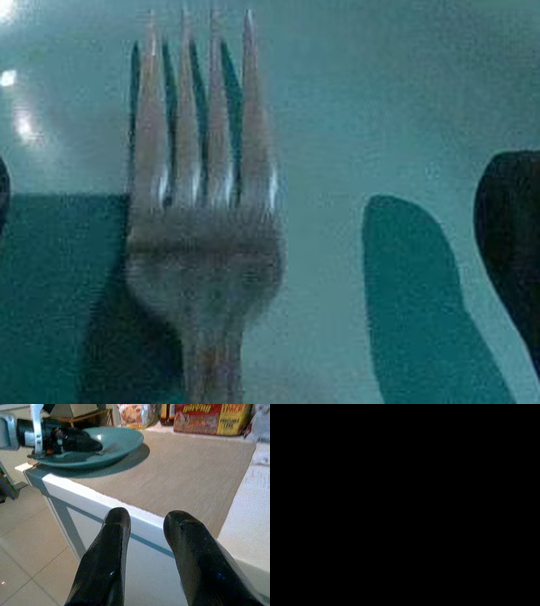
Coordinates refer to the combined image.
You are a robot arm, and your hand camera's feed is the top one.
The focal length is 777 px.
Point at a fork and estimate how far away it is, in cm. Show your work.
Position in the image: (201, 214)
Endpoints: (126, 284), (279, 284)
Span in the image = 279 - 126 = 153 px
Real span ≈ 2.3 cm
Distance from the camera = focal length * real span / span in the image = 777 * 2.3 / 153 = 11.7 cm
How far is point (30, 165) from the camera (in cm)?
13.3
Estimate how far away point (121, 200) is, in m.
0.13
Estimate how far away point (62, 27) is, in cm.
15.0
